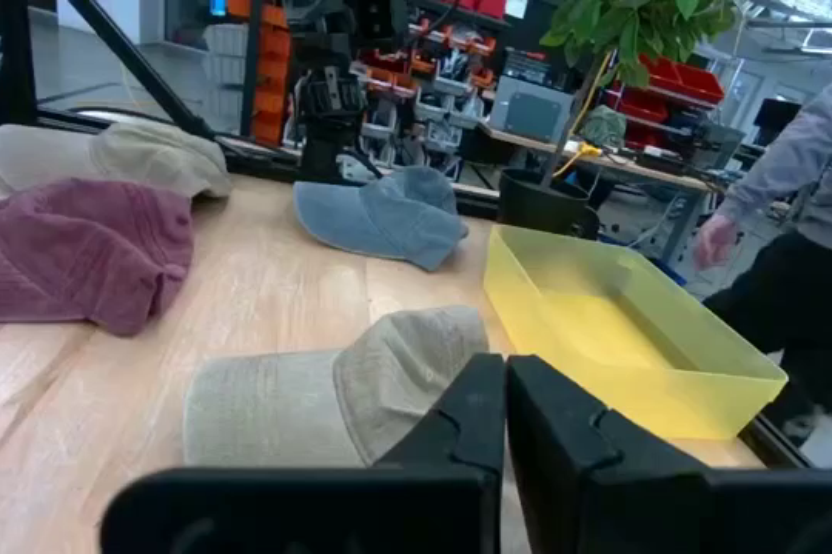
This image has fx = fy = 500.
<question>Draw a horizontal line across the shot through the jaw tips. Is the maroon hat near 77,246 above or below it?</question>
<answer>above</answer>
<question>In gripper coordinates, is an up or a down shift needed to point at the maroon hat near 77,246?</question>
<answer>down</answer>
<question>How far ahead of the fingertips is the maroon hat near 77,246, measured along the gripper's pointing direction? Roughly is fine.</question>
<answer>~22 cm</answer>
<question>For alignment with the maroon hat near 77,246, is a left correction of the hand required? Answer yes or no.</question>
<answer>yes</answer>
